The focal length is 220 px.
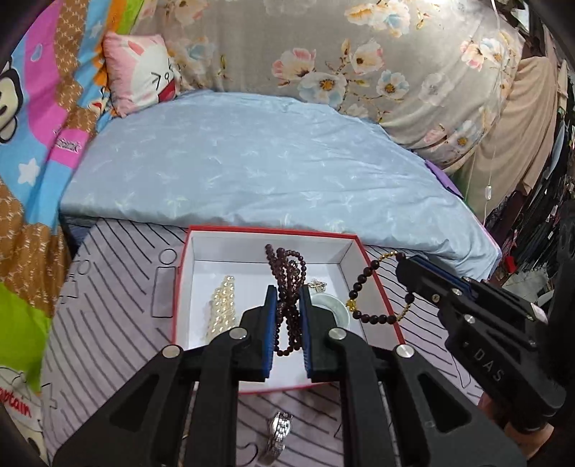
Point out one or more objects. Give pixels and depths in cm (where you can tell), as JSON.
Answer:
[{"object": "striped mat", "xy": [108, 323], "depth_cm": 17.8}, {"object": "pink pillow", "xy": [144, 68]}, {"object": "dark red bead necklace", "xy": [288, 266]}, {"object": "light blue quilt", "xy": [252, 162], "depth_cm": 44.1}, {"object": "silver watch", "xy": [279, 431]}, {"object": "pale jade bangle", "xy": [334, 305]}]

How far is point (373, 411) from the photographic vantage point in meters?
0.042

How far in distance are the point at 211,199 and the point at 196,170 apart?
3.70 inches

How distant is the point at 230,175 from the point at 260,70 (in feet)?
2.322

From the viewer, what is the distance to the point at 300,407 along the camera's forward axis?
0.180m

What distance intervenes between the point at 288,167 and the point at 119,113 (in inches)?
24.40

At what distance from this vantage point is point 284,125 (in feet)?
2.227

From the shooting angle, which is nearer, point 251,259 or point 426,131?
point 251,259

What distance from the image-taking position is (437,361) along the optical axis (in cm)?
23.6

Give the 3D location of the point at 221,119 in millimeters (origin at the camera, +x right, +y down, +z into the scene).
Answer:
(-202, -351, 595)

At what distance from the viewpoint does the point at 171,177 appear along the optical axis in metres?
0.342

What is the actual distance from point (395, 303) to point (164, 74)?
101.1 cm

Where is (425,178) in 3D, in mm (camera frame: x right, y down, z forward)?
(560, -223, 751)

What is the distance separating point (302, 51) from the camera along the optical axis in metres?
0.694

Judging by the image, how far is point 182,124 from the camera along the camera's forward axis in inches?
20.42

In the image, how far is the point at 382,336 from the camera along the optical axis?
22.8cm

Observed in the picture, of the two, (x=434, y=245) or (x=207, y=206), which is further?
(x=434, y=245)

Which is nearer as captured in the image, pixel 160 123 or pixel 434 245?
pixel 434 245
